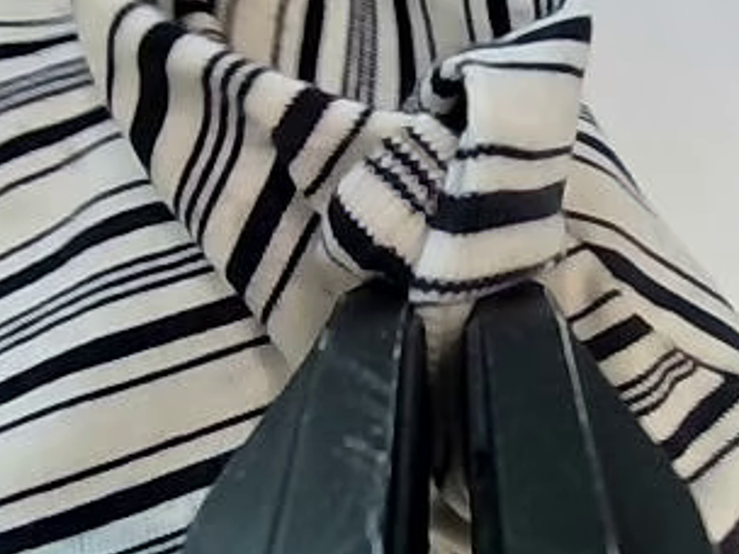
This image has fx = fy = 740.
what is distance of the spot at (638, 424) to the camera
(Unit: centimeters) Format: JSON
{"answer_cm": 6.5}
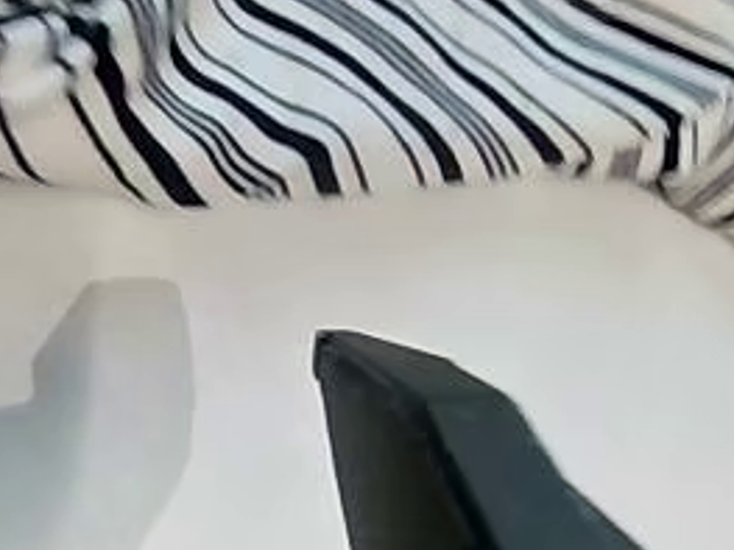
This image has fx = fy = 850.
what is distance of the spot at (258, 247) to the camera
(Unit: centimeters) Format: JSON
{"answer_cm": 14.3}
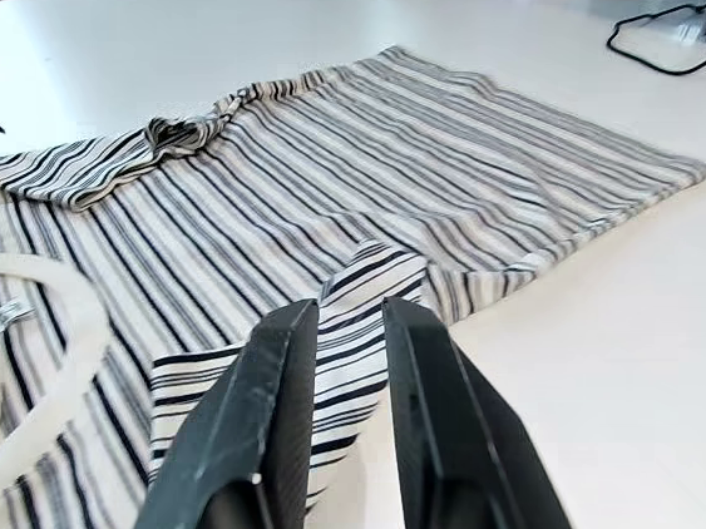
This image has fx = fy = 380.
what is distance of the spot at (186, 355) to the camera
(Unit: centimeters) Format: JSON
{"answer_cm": 17.9}
